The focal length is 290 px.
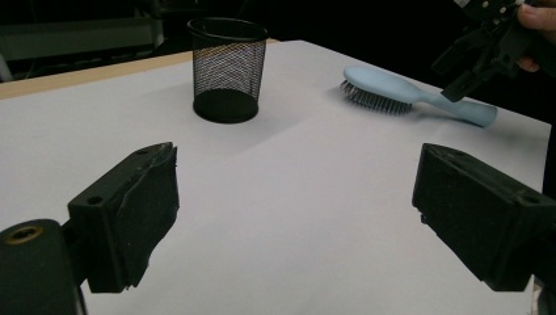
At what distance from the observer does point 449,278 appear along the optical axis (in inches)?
8.18

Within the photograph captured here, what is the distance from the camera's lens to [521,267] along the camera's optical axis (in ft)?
0.23

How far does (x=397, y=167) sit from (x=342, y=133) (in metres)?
0.08

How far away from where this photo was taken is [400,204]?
0.27 m

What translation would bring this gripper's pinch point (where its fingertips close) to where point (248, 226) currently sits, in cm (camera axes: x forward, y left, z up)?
(11.1, 3.3, -5.2)

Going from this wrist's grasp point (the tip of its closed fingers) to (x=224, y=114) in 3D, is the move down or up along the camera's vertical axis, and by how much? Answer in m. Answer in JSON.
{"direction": "up", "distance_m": 0.052}

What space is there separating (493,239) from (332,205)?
183 mm

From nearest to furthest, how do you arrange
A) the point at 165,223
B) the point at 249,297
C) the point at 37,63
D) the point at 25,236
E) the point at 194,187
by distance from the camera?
the point at 25,236, the point at 165,223, the point at 249,297, the point at 194,187, the point at 37,63

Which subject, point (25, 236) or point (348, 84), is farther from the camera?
point (348, 84)

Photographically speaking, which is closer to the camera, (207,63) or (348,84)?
(207,63)

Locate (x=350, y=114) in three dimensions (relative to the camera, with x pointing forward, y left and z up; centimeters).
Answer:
(39.9, -10.2, 6.0)

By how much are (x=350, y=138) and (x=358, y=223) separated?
0.14 metres

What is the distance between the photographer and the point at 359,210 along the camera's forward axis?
0.25 m

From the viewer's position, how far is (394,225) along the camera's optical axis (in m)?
0.24

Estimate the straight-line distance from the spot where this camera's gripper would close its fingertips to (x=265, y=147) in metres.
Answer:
0.20

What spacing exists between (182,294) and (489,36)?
0.43m

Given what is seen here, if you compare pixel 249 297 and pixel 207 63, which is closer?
pixel 249 297

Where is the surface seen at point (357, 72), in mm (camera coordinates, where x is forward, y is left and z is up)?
(425, -119, 127)

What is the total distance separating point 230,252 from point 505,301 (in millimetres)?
198

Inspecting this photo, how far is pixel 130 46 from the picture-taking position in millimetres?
1617

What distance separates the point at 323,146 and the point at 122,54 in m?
2.05

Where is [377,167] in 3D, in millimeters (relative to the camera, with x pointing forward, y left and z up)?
(308, -107, -10)

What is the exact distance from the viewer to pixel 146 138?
0.30 meters

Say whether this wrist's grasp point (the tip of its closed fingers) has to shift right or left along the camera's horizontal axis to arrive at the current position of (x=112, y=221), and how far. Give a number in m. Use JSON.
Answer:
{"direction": "left", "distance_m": 0.047}

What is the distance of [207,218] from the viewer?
0.732ft

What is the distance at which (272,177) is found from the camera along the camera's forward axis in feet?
0.89

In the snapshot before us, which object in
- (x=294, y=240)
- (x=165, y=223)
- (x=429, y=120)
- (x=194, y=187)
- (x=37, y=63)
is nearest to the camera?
(x=165, y=223)
